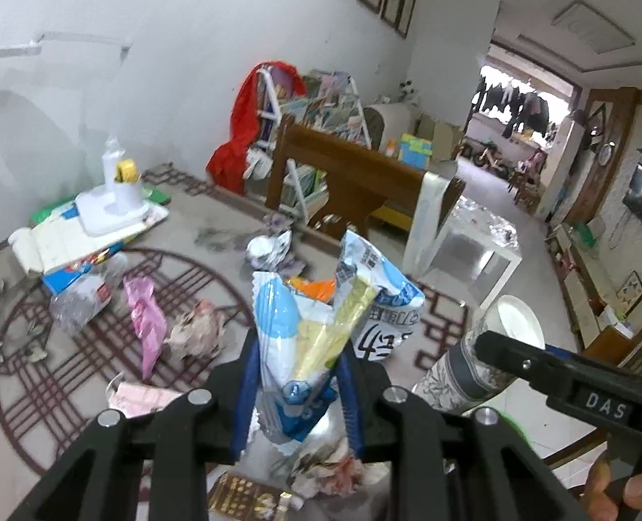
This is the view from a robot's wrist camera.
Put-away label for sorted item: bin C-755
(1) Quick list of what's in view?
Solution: A table with crumpled wrappers, a plastic bottle, a white pump bottle and a cup, plus wooden chairs, a rack of books, a red cloth and black gripper jaws.
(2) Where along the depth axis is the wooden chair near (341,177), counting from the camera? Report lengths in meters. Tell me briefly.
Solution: About 0.644m from the camera.
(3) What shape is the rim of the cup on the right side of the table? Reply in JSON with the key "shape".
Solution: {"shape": "round"}
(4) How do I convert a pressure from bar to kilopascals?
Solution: Multiply the bar value by 100 to get kilopascals.
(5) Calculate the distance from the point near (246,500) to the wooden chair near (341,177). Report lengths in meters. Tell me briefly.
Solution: approx 0.600m
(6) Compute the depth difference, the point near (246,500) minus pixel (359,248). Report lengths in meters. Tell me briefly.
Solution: About 0.094m.
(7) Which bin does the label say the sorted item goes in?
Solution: Bin C-755
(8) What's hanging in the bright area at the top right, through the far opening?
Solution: Dark clothes are hanging up there.
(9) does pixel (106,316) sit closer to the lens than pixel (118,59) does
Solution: yes
